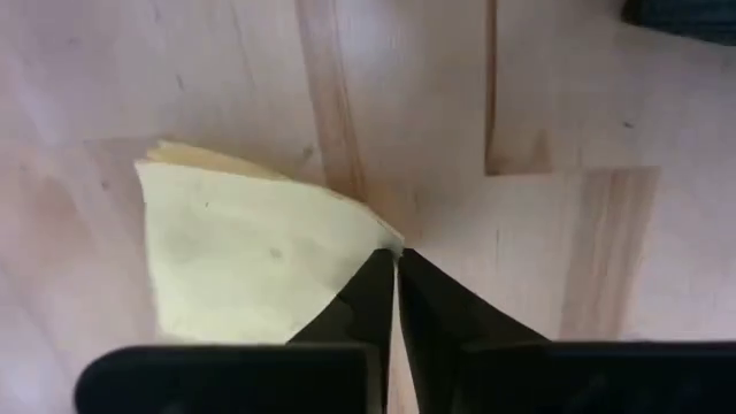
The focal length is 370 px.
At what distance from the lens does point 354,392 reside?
3.6 centimetres

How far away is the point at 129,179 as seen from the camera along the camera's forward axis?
119 millimetres

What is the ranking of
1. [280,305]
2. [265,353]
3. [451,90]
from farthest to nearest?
[280,305] → [451,90] → [265,353]

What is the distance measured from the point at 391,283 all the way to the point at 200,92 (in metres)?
0.073

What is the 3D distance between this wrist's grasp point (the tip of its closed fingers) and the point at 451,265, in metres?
0.018

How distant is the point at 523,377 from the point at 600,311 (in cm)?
9.9

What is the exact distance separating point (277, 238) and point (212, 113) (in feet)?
0.134

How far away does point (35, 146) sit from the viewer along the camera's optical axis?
0.386 ft

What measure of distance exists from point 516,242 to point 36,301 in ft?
0.617

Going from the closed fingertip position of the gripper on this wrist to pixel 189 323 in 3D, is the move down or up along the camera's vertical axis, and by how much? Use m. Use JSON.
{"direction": "down", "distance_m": 0.024}

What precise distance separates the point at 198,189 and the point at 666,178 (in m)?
0.129

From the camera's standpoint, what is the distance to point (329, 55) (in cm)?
9.4

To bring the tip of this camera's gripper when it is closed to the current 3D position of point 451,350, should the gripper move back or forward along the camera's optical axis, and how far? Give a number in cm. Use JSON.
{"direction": "back", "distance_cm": 4.8}

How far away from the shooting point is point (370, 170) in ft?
0.349

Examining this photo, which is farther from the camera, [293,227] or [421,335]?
[293,227]

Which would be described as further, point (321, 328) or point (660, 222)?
point (660, 222)

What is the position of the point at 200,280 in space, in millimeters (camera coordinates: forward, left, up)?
(126, 56, -25)

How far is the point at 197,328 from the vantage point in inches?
5.26

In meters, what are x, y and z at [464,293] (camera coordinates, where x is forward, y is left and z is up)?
(0.075, -0.020, -0.018)

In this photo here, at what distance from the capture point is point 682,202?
0.325 feet

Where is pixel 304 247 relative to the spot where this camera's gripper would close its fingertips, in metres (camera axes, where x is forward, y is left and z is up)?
(0.005, 0.029, 0.006)

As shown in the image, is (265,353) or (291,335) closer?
(265,353)

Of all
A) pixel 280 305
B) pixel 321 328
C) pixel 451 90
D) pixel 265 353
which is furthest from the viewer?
pixel 280 305

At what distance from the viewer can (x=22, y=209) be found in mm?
131

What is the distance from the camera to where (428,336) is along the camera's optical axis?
0.240 feet

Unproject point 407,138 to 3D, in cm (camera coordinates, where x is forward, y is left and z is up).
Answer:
(10.1, -1.1, 1.9)

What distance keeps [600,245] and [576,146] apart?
1.28 inches
